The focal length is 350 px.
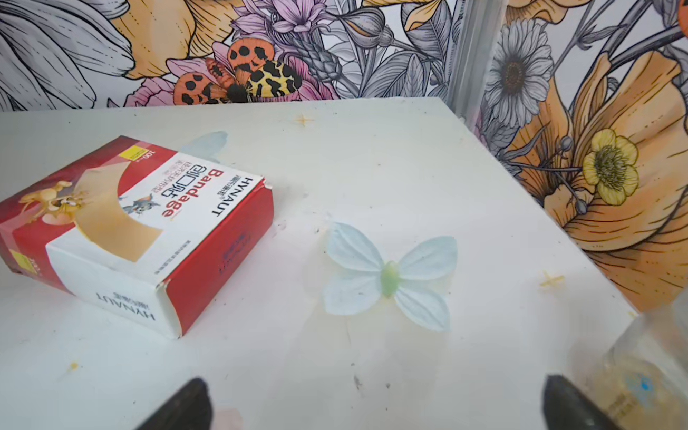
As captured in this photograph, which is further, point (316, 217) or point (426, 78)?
point (426, 78)

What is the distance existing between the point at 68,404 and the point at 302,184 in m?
0.20

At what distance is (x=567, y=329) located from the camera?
23.0 centimetres

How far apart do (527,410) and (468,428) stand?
0.04 meters

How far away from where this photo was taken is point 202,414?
0.304ft

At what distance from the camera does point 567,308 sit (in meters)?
0.24

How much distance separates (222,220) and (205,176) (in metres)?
0.05

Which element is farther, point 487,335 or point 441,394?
point 487,335

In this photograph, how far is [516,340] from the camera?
8.82 inches

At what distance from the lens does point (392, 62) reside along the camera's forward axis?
47.1cm

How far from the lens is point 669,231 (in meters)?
0.26

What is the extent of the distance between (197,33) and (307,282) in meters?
0.31

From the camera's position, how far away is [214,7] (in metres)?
0.39

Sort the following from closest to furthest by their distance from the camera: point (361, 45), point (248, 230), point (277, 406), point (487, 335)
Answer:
1. point (277, 406)
2. point (487, 335)
3. point (248, 230)
4. point (361, 45)

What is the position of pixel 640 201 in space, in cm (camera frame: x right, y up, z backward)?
(25.5, 1.1, -28.1)

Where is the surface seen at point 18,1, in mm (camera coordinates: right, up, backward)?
(-311, 194, -358)

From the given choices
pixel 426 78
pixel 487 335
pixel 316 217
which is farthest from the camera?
pixel 426 78

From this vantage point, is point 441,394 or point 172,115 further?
point 172,115

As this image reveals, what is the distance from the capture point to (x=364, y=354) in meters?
0.22

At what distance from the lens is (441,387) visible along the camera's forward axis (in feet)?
0.67

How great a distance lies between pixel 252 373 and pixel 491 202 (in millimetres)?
239

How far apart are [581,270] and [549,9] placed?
26.2 centimetres

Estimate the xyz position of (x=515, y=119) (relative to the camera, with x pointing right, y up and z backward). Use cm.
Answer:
(21.8, 11.3, -42.2)
